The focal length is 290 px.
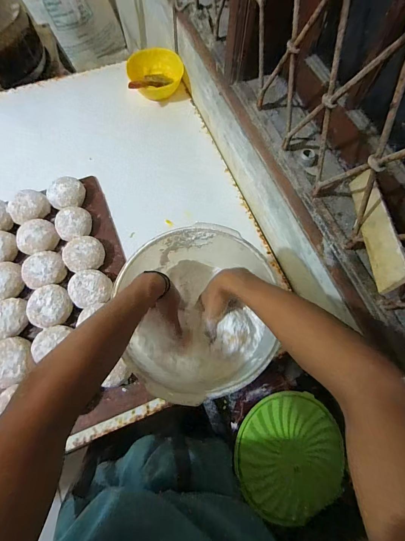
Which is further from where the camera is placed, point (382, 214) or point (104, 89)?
point (104, 89)

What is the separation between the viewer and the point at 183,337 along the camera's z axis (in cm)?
47.6

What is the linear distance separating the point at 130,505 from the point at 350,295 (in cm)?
42.7

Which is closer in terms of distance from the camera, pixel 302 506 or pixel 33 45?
pixel 302 506

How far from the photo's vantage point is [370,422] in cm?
23.8

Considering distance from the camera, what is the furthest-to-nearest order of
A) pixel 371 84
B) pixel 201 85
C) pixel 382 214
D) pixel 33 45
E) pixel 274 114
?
pixel 33 45 > pixel 201 85 > pixel 274 114 > pixel 371 84 > pixel 382 214

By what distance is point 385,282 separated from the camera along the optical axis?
33.5 centimetres

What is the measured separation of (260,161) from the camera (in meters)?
0.60

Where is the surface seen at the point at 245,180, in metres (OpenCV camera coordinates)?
(0.106, -0.222, 0.706)

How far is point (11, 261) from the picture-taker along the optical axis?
25.98 inches

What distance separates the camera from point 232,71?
579 mm

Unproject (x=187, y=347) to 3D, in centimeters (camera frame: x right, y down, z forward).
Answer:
(-2.6, 13.2, 49.0)

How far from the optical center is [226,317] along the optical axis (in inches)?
18.14

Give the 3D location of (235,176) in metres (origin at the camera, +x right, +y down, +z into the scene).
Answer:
(0.088, -0.246, 0.754)

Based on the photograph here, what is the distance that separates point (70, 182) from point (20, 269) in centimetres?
23.7

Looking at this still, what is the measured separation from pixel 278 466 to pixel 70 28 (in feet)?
6.03

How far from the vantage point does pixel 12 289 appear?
0.62 meters

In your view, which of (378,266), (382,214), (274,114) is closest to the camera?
(378,266)

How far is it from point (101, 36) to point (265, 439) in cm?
181.6

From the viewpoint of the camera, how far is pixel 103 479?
47.9 cm

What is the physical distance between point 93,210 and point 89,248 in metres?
0.13

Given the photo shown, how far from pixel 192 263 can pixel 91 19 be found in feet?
4.83

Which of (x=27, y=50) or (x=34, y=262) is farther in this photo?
(x=27, y=50)
